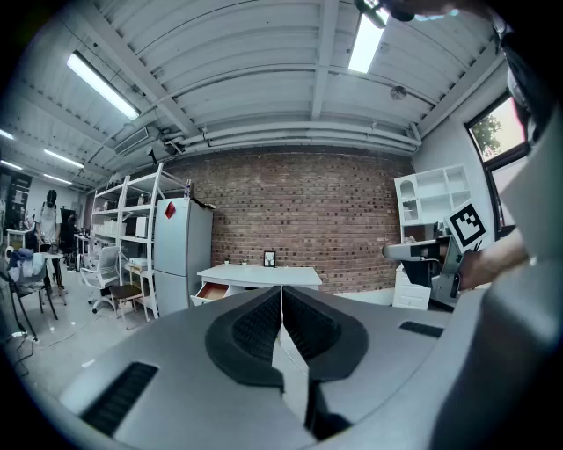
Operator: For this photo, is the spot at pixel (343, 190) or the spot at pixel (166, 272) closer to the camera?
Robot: The closer one is the spot at pixel (166, 272).
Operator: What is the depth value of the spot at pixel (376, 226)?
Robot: Around 1.69m.
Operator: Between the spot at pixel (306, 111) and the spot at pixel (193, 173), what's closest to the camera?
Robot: That would be the spot at pixel (306, 111).
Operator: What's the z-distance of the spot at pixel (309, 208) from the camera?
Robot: About 1.77m from the camera.
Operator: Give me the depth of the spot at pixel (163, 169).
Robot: I'd say 2.05m.
